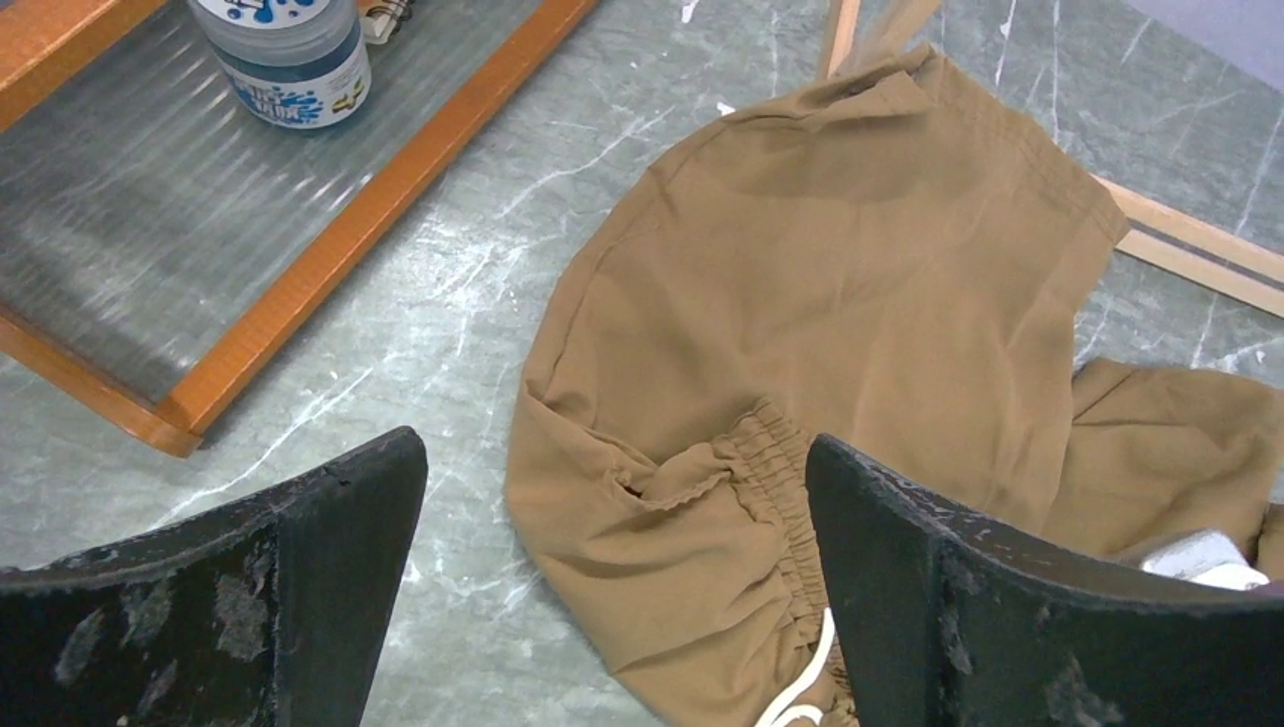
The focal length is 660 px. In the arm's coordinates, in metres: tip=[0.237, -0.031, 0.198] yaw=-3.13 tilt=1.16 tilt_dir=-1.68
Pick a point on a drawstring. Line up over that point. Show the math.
Drawstring: at (786, 695)
Where the gripper would land: (533, 491)
Offset right in the image ≈ 0.123 m
Offset up in the image ≈ -0.093 m
Image right, in the arm's axes = (cos(yaw), sin(yaw)) = (cos(-3.13), sin(-3.13)) = (-1.000, -0.012)
Image up, in the arm's axes = (-sin(yaw), cos(yaw)) = (0.012, -1.000)
Move = offset right * image right + offset up * image up = 0.123 * (-1.000, -0.012) + (-0.093) * (0.012, -1.000) = (-0.124, 0.092) m
Target = tip + move = (0.237, -0.031) + (-0.124, 0.092) = (0.113, 0.061) m
Distance to move = sqrt((-0.124)^2 + 0.092^2) = 0.154 m
Lined up already (within 0.02 m)? 0.154 >= 0.02, so no
